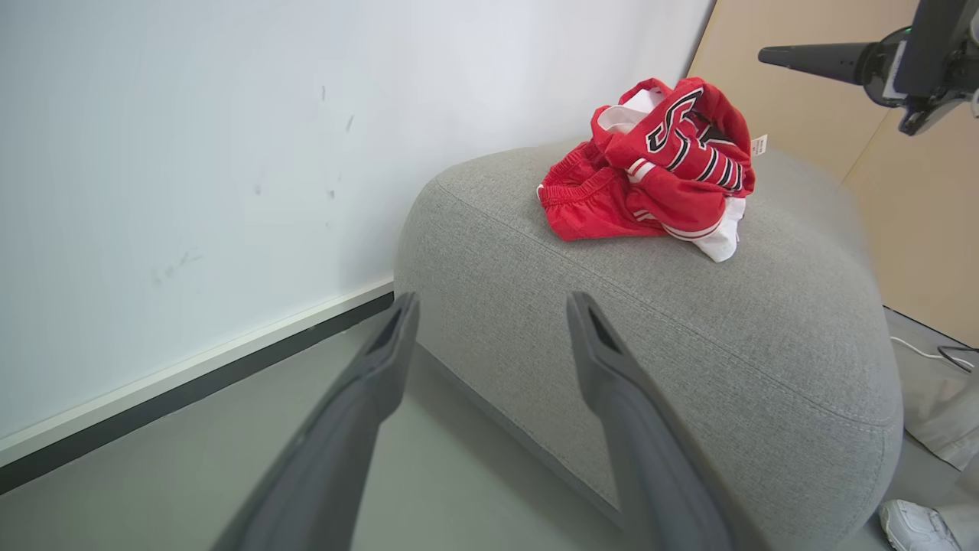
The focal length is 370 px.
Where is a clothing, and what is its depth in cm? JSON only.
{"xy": [654, 180], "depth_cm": 33.2}
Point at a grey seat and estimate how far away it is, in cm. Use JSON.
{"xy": [752, 331], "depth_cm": 30.5}
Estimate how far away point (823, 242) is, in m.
0.442
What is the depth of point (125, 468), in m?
0.404
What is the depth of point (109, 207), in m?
0.323
